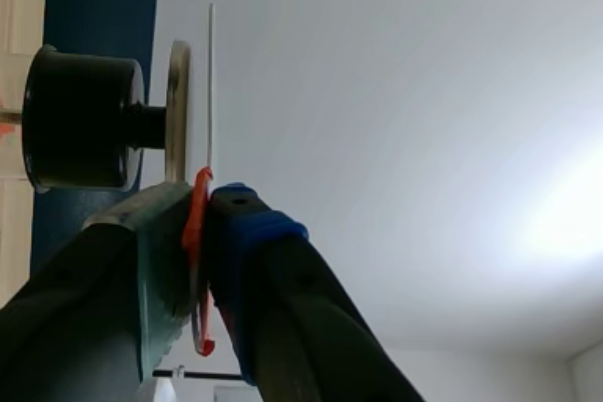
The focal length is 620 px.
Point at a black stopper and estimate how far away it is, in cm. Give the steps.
Location: (88, 124)
Edge pixels: (22, 116), (164, 116)
Size in the image = 164 − 22 = 142 px
Real size ≈ 3.6 cm
Distance = focal length × real size / size in the image = 620 × 3.6 / 142 = 15.7 cm
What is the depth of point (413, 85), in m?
1.281
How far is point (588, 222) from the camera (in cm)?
168.4
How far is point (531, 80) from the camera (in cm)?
125.6
